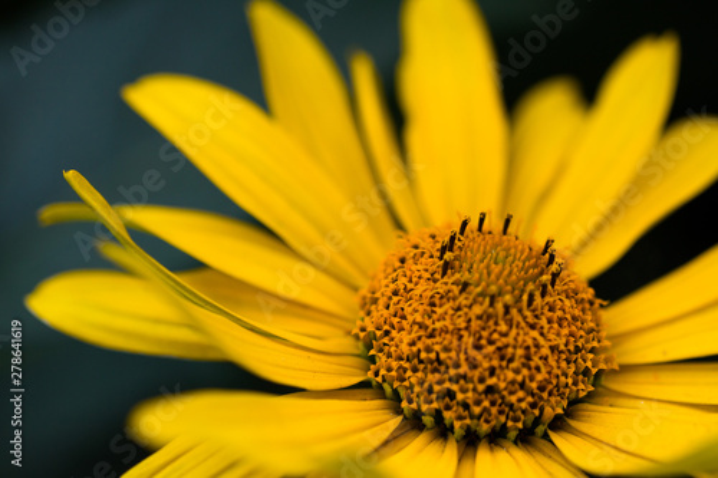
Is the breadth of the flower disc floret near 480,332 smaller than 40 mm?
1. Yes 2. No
1. Yes
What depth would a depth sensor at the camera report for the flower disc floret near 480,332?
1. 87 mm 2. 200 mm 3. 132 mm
1. 87 mm
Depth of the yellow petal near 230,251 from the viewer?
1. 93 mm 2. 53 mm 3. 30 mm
1. 93 mm
